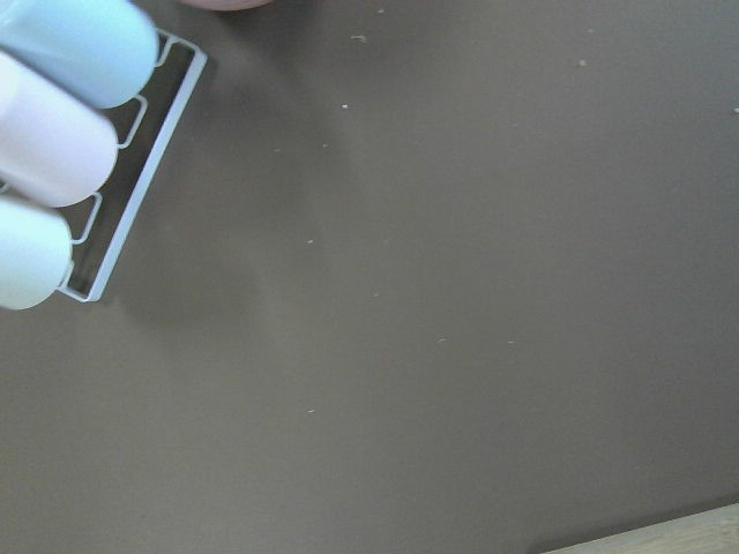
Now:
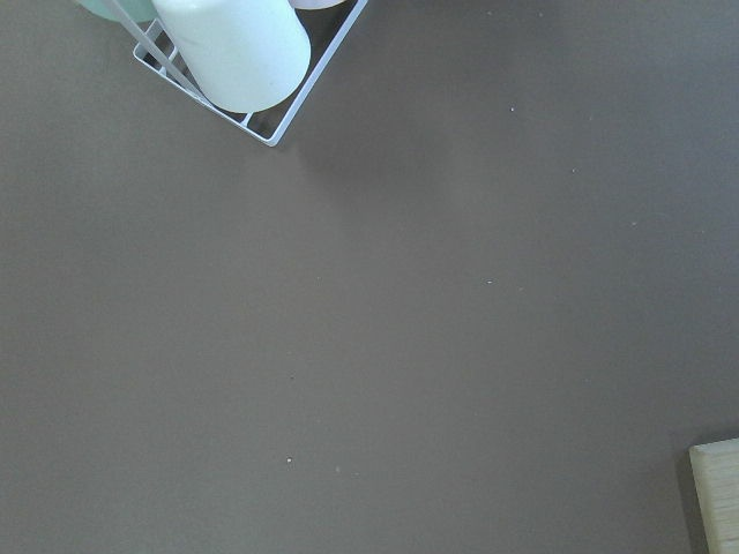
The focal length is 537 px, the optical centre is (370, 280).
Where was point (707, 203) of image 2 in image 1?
[512, 311]
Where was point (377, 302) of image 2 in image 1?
[208, 443]
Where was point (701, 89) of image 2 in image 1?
[493, 196]
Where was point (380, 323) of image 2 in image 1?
[214, 463]
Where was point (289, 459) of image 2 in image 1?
out of view
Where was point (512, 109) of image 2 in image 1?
[310, 240]
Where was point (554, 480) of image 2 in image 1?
out of view
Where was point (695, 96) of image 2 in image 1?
[488, 203]
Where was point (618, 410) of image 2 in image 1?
[448, 527]
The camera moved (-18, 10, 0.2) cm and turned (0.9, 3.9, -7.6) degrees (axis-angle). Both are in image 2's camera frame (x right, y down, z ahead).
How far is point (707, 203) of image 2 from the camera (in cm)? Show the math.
Same point in image 1: (512, 311)
Lens distortion: small
Without the rotation = (512, 311) rotated by (-0.9, -3.9, 7.6) degrees = (468, 335)
Shift in x = 468 - 707 = -239 px
Pixels from centre = 468 - 370 = 98 px
Depth = (focal length * move right - pixels from centre * move ahead) / shift = (537 * (-18) - 98 * 0.2) / (-239) = (-9666 - 19.6) / (-239) = -9685.6 / (-239) = 40.5 cm
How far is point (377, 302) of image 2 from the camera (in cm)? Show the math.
Same point in image 1: (208, 443)
Lens distortion: small
Without the rotation = (208, 443) rotated by (-0.9, -3.9, 7.6) degrees = (145, 430)
Shift in x = 145 - 377 = -232 px
Pixels from centre = 145 - 370 = -225 px
Depth = (focal length * move right - pixels from centre * move ahead) / shift = (537 * (-18) - (-225) * 0.2) / (-232) = (-9666 - (-45)) / (-232) = -9621 / (-232) = 41.5 cm
